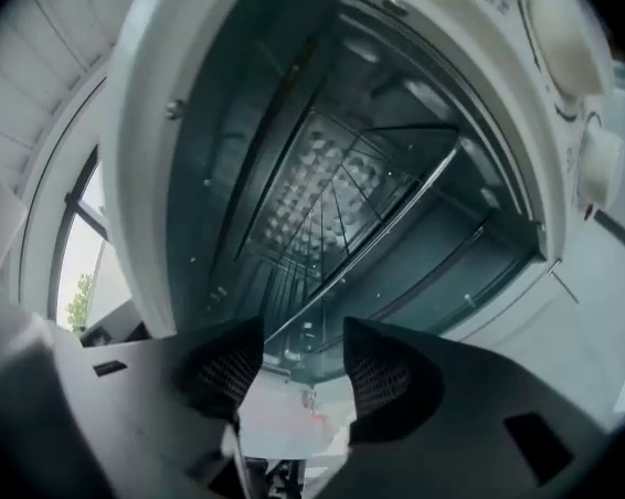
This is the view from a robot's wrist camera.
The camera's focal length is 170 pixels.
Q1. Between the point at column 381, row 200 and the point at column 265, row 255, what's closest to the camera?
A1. point at column 381, row 200

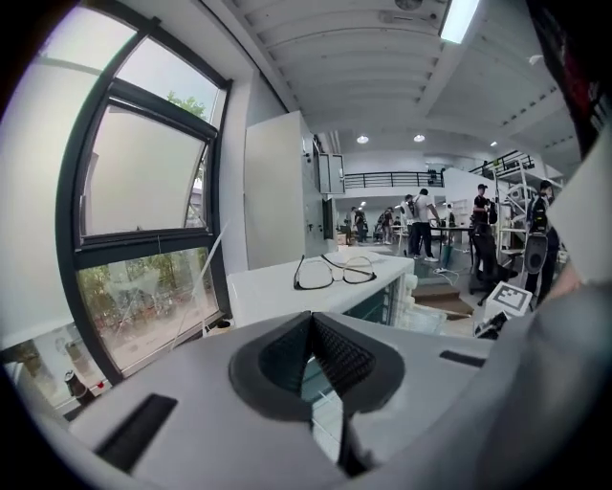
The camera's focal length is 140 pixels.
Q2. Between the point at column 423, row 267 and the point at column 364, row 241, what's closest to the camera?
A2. point at column 423, row 267

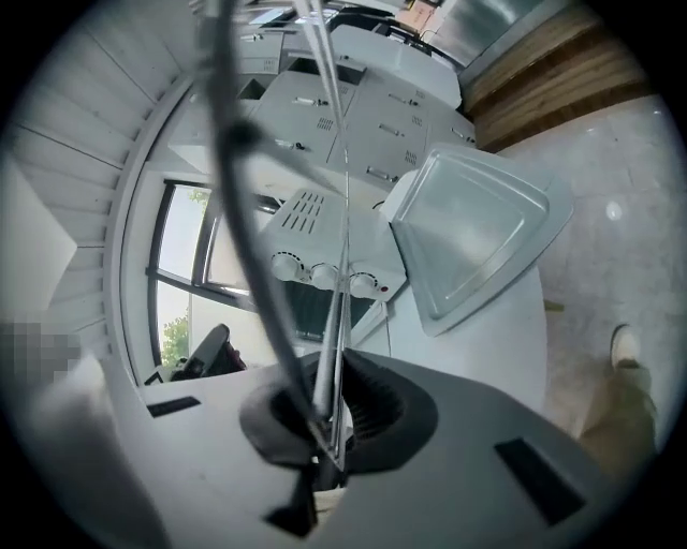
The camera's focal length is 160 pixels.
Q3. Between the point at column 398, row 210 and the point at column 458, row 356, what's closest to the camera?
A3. point at column 458, row 356

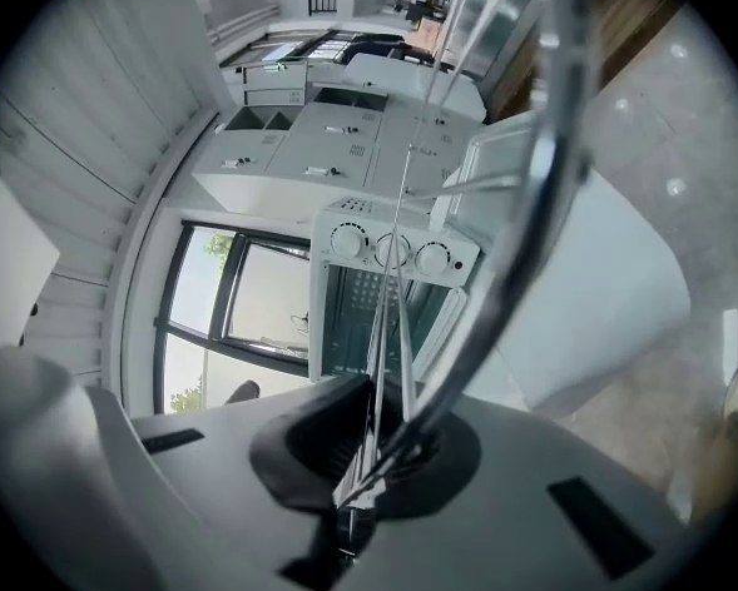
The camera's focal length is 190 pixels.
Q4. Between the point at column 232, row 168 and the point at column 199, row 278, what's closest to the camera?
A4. point at column 232, row 168

